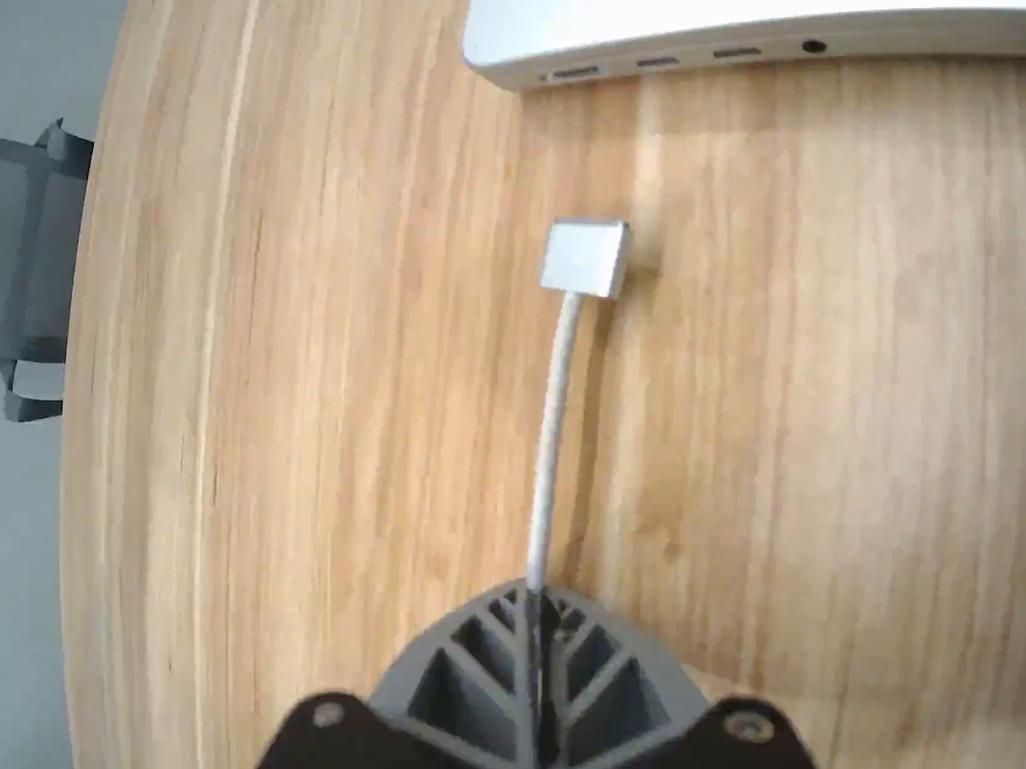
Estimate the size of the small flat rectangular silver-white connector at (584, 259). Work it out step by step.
True span ~ 1.3 cm
Edge pixels: (579, 295), (591, 221)
Apparent span = sqrt((591 - 579)**2 + (295 - 221)**2) = 75 px
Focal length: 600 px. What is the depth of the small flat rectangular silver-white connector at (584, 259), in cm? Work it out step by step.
Depth = focal length * true span / apparent span = 600 * 1.3 / 75 = 10.4 cm
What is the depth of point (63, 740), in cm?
145.6
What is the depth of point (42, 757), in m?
1.41
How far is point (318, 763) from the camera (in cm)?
6.6
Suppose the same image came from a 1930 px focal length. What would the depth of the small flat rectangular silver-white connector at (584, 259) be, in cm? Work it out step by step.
Depth = focal length * true span / apparent span = 1930 * 1.3 / 75 = 33.5 cm
